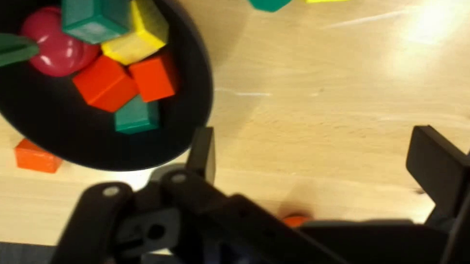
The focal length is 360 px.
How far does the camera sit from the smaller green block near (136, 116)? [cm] Estimated at 31.1 cm.
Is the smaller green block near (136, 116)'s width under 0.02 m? no
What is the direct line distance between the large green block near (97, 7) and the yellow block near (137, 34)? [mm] Approximately 34 mm.
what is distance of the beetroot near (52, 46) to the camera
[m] Maybe 0.253 m.
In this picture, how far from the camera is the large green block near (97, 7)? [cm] Roughly 23.6 cm.
